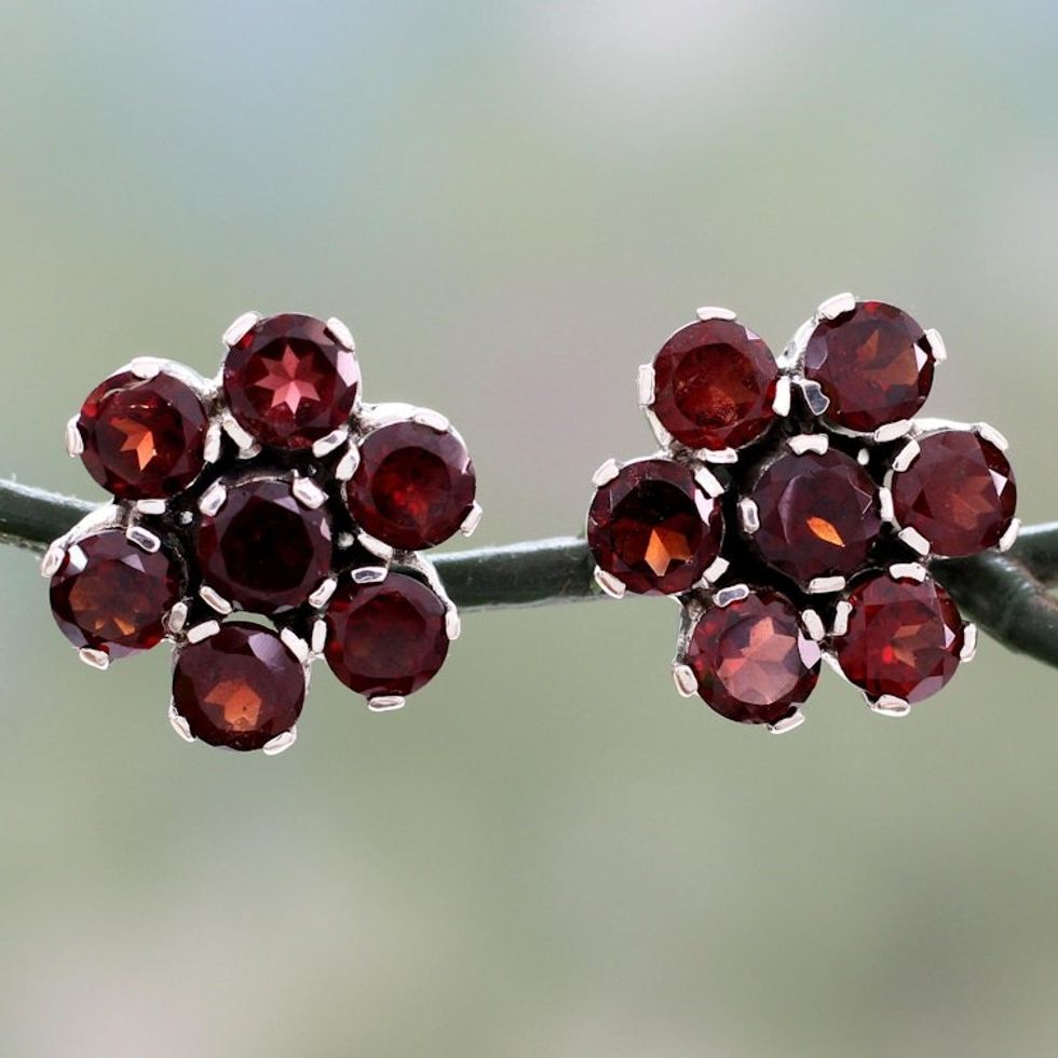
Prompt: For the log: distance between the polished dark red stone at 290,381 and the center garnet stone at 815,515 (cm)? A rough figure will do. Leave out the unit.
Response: 2

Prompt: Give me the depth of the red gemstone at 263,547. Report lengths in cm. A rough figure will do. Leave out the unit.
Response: 8

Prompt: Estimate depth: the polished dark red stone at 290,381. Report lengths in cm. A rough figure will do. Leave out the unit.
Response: 8

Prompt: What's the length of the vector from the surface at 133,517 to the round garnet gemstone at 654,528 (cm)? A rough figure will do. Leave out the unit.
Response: 2

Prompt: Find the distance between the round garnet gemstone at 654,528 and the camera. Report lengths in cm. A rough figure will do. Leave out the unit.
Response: 8

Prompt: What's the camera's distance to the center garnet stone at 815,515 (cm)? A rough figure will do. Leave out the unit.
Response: 8

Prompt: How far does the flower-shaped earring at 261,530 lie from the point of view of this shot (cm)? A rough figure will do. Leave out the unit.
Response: 8

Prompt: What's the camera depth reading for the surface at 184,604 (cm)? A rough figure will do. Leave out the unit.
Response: 8

